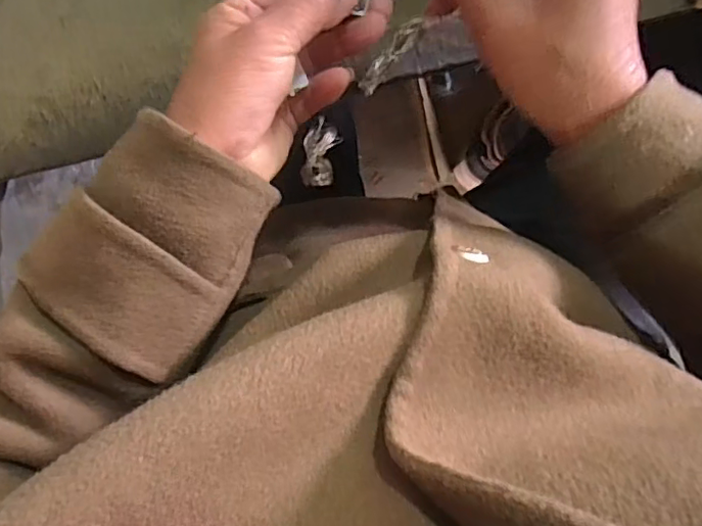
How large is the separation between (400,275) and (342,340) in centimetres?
6.9

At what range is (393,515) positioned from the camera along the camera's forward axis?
17.6cm

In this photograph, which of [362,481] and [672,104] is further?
[672,104]

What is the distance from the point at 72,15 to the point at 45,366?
211mm

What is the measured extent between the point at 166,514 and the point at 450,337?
11.5 cm

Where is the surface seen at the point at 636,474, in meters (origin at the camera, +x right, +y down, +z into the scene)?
(0.082, 0.062, 0.189)

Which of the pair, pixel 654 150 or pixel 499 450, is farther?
pixel 654 150

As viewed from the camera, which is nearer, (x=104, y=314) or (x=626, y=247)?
(x=104, y=314)

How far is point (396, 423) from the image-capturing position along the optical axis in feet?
0.657

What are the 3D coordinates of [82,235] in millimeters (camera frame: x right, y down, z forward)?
(-116, -12, 230)

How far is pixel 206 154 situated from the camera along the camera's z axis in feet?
0.760

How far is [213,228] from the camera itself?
0.245 meters

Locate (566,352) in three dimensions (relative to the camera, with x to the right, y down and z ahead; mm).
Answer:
(78, 33, 231)

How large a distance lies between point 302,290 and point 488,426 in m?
0.092

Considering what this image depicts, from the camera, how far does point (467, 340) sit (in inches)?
8.79

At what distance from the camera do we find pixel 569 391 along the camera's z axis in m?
0.237

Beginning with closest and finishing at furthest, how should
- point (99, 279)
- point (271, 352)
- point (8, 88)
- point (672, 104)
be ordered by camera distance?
point (271, 352), point (99, 279), point (672, 104), point (8, 88)

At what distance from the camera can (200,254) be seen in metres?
0.248

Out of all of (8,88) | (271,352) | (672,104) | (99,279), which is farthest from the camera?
(8,88)

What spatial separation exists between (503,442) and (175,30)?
27.4 centimetres

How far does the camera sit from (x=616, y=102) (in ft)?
0.831

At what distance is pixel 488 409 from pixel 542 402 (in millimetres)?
22

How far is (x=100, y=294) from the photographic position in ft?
0.764
